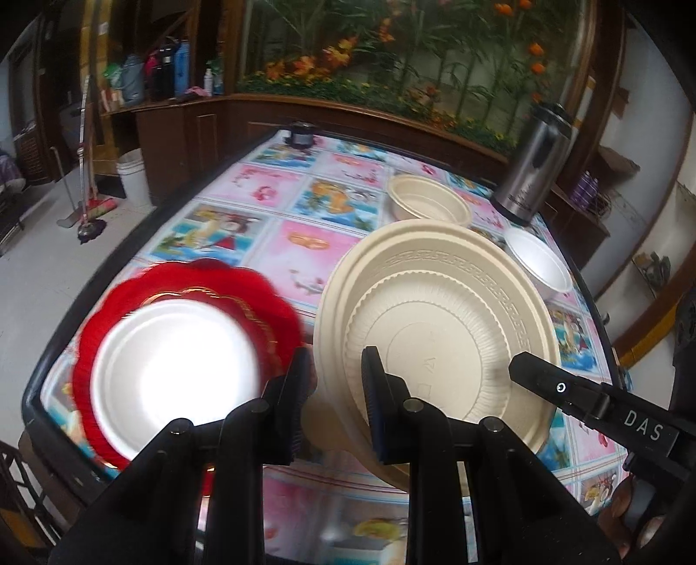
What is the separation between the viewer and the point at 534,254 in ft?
1.242

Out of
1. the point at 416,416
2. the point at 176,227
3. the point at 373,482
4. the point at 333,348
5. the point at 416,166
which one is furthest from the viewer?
the point at 416,166

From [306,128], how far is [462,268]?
511mm

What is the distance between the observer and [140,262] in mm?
268

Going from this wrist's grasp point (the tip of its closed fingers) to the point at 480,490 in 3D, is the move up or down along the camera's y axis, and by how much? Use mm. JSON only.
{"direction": "down", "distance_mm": 24}

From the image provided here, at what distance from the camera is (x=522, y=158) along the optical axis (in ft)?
1.413

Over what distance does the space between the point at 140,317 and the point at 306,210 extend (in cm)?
27.4

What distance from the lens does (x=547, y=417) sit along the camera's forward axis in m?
0.099

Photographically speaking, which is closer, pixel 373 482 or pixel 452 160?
pixel 373 482

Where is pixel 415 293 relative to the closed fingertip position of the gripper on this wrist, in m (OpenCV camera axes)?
(0.052, -0.030, 0.035)

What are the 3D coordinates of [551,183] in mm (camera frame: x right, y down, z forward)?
(494, -231, 428)

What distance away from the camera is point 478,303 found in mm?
164

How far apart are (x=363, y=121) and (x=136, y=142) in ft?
5.371

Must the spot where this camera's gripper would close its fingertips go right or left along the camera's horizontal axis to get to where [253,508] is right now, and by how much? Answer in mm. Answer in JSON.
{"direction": "left", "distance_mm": 18}

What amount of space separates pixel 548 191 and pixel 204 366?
70.4 centimetres

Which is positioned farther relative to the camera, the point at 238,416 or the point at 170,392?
the point at 170,392

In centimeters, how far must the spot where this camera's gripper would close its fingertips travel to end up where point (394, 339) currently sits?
4.2

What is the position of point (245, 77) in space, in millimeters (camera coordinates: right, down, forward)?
(-476, -1109, 1059)

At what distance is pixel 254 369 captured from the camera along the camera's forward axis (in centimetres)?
16.6

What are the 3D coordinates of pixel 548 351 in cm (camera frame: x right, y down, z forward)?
(13.2, 4.2, 12.3)

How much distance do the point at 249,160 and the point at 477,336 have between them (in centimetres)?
50.4

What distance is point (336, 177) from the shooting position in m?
0.472

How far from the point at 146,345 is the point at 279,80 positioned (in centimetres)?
139.7

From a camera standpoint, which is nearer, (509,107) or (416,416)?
(416,416)

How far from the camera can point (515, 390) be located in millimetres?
130

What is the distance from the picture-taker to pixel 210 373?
17.2 cm

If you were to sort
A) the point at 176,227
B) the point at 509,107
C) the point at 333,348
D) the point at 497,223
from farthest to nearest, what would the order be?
the point at 509,107 > the point at 497,223 > the point at 176,227 > the point at 333,348
